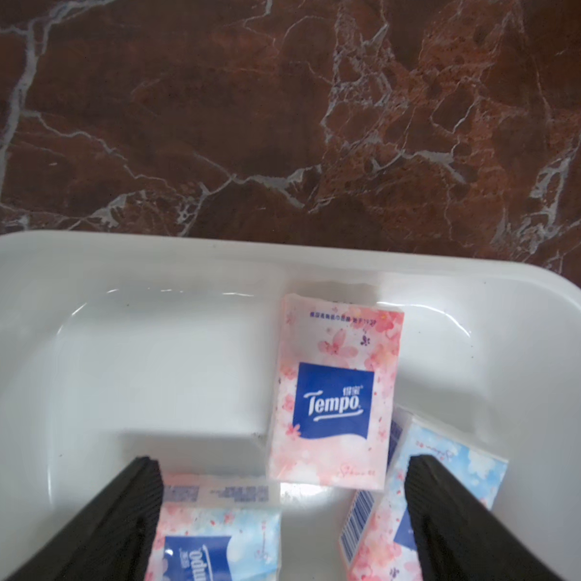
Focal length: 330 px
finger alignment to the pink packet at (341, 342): right: 0.025 m / up: 0.006 m
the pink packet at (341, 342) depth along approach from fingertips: 0.052 m
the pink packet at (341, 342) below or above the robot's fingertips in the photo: above
